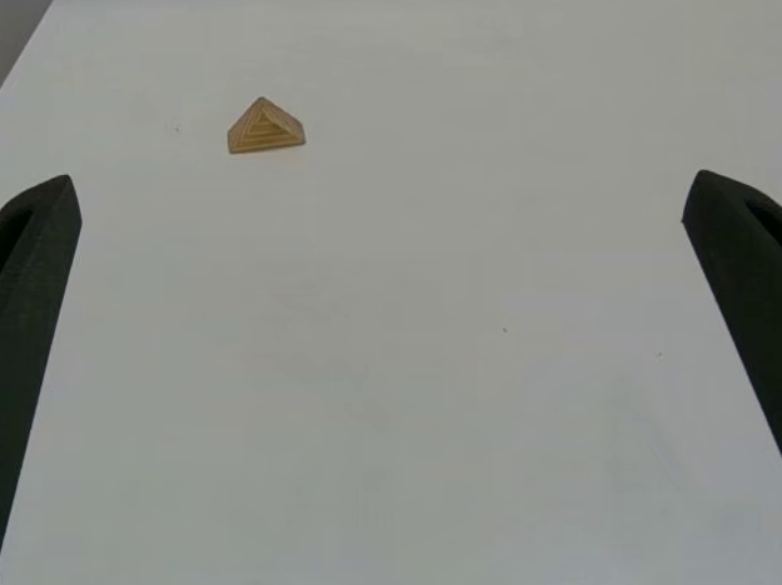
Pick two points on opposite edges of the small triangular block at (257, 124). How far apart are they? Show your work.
True size: about 4.2 cm
Edges: (230, 128), (296, 119)
Apparent size = sqrt((296 - 230)^2 + (128 - 119)^2) = 67 px
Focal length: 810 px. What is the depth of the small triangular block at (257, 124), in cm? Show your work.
Depth = focal length * true size / apparent size = 810 * 4.2 / 67 = 50.8 cm
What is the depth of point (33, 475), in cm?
33.5
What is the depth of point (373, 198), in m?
0.462
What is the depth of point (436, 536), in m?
0.305
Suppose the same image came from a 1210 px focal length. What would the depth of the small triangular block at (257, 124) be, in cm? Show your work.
Depth = focal length * true size / apparent size = 1210 * 4.2 / 67 = 75.9 cm
